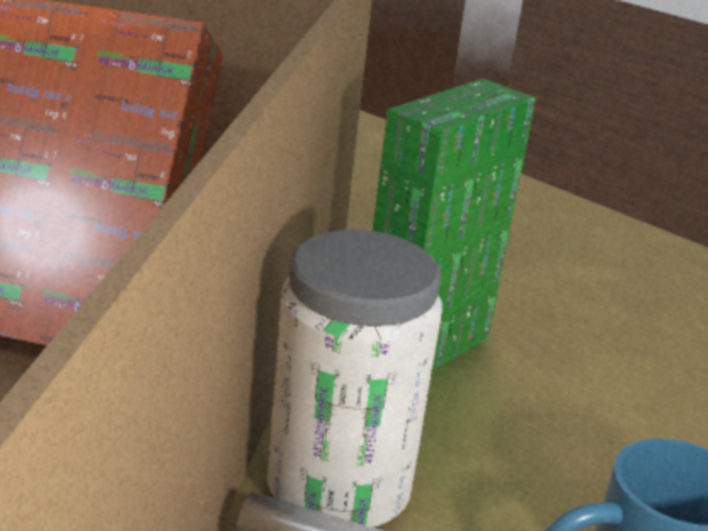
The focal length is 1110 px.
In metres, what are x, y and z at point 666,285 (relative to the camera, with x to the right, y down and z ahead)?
(0.237, 0.015, 0.868)

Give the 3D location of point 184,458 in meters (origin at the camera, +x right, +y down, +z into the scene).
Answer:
(-0.074, 0.084, 0.477)

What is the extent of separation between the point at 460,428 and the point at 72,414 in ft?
1.261

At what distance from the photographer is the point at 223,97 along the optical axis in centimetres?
79.8

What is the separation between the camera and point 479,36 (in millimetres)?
2810

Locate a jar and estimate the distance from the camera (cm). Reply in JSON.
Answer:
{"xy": [353, 373], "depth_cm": 53.3}

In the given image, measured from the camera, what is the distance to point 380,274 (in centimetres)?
54.0

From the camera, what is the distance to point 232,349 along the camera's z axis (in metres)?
0.531

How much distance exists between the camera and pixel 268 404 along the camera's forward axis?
2.136 feet

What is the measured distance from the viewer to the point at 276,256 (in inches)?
23.44

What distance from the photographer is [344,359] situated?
530mm

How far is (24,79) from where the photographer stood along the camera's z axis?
0.673 m

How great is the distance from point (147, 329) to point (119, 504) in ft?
0.214
